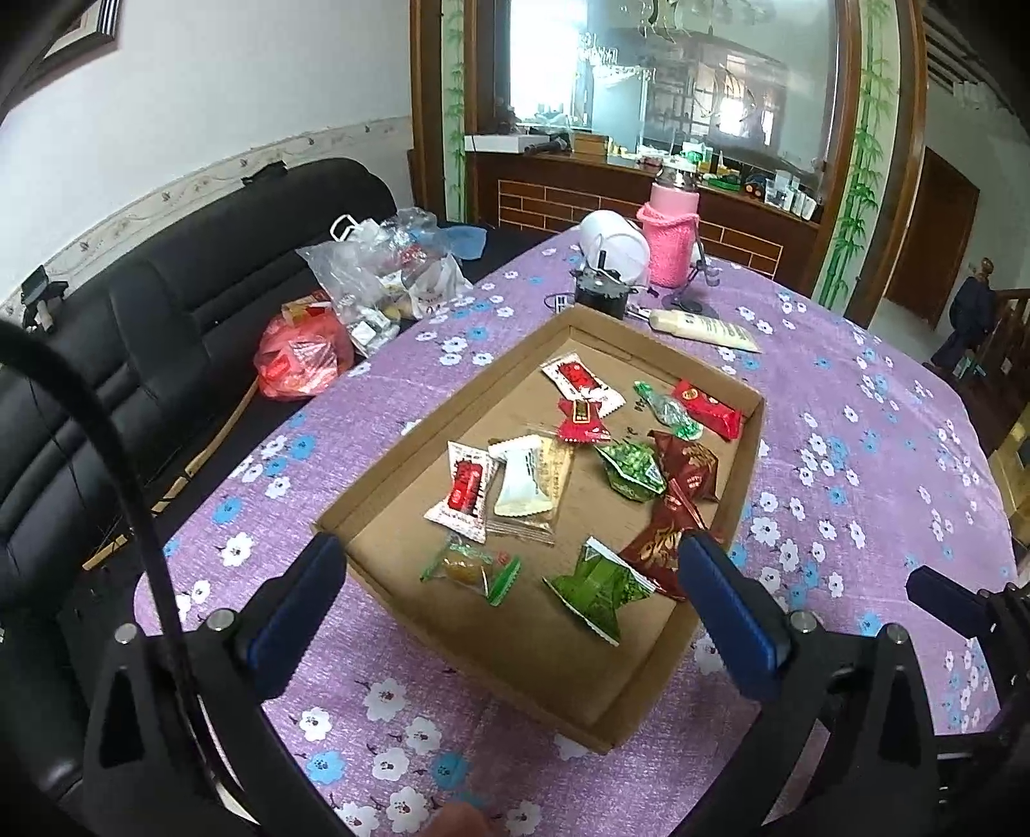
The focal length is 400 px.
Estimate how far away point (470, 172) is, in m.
1.221
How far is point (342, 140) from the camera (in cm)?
112.8
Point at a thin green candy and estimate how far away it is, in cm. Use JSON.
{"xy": [666, 409], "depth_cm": 29.7}
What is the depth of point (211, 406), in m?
0.746
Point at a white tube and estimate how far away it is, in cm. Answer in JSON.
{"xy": [701, 328], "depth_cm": 39.8}
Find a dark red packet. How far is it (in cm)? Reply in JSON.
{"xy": [663, 541], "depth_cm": 20.8}
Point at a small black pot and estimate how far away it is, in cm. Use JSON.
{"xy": [598, 293], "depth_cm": 37.0}
